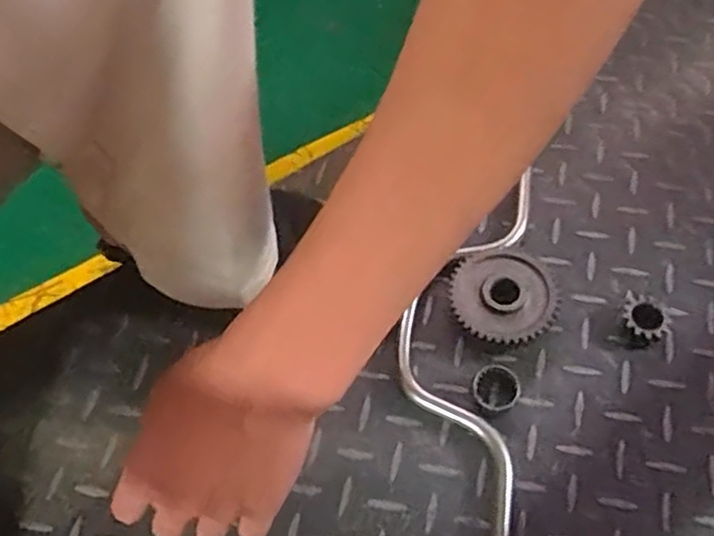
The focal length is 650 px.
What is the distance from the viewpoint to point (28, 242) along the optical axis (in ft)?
3.53

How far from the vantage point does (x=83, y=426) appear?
0.45 metres

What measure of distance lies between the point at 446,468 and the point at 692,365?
0.18m

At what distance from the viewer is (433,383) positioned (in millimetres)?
445

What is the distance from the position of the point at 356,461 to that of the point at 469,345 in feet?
0.37

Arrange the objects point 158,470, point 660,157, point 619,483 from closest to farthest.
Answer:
point 158,470 → point 619,483 → point 660,157

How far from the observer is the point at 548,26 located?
0.706 ft

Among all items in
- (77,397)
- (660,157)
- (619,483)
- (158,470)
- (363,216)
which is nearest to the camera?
(363,216)

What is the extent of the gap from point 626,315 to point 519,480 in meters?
0.13

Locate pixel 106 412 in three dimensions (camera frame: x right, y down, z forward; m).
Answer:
(-0.175, 0.101, 0.455)

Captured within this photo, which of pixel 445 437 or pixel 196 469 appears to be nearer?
pixel 196 469

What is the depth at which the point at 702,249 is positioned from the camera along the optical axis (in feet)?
1.58

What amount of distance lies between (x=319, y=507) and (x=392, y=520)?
47mm

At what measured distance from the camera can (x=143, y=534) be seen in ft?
1.37

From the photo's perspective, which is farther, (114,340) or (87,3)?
(114,340)

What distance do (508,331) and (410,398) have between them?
0.08 metres

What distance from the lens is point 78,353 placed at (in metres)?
0.48

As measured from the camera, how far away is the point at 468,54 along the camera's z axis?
232 mm

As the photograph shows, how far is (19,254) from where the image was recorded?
42.24 inches

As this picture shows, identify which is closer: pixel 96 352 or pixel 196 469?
pixel 196 469

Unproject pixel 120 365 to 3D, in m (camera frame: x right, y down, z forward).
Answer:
(-0.170, 0.070, 0.469)

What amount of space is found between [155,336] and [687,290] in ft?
1.26

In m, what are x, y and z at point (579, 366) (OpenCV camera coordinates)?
(0.152, 0.067, 0.445)
